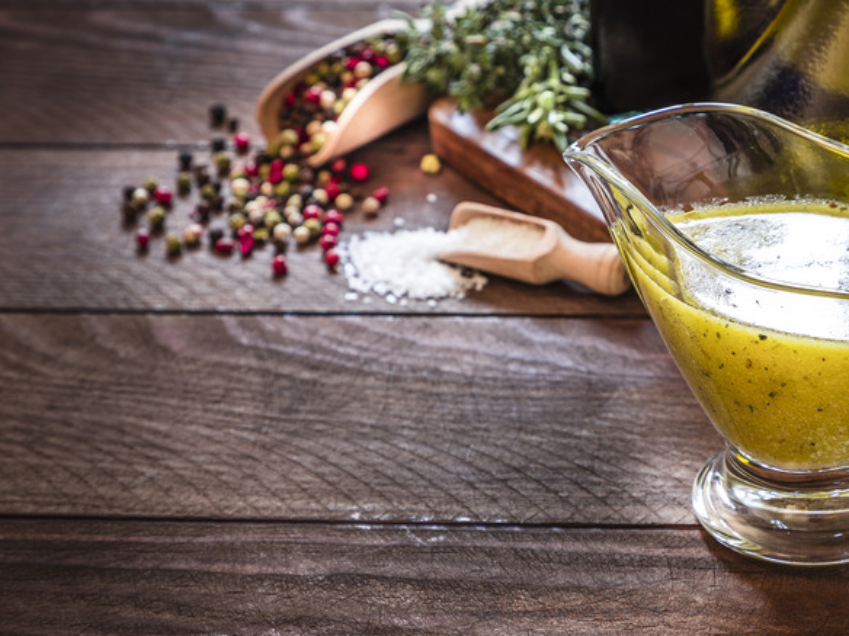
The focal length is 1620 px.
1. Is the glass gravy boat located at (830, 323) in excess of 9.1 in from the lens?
Yes
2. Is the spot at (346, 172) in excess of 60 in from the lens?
No
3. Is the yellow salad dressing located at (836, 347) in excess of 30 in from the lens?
No
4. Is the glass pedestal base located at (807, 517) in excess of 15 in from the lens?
Yes
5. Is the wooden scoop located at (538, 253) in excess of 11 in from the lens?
Yes
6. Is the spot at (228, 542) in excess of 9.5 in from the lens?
Yes
